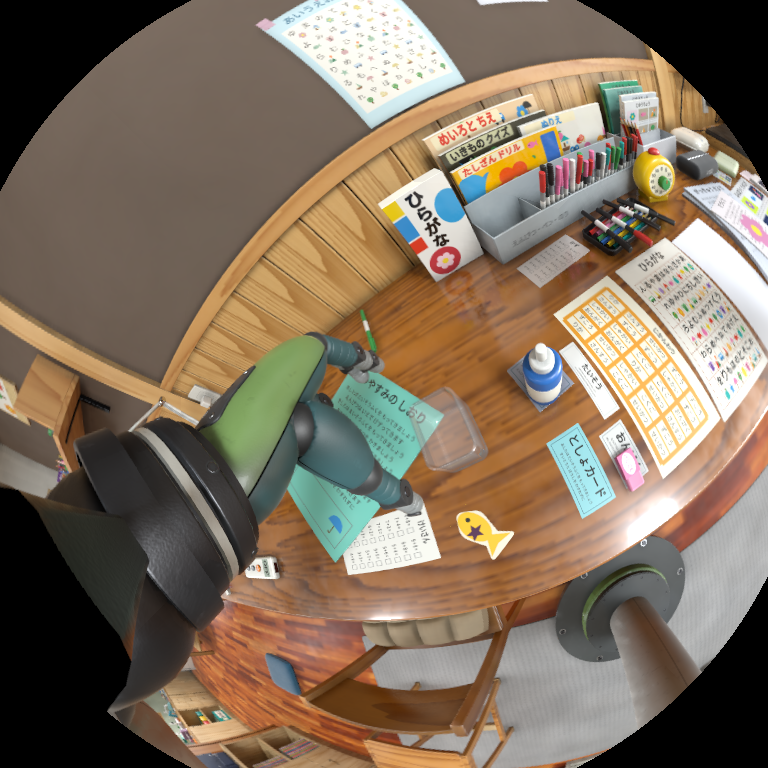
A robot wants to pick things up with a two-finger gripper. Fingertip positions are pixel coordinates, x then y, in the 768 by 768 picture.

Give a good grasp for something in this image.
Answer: [[519, 368], [564, 364]]

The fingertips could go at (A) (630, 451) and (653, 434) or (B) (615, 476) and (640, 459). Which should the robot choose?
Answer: B

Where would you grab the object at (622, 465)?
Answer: [[613, 480], [642, 459]]

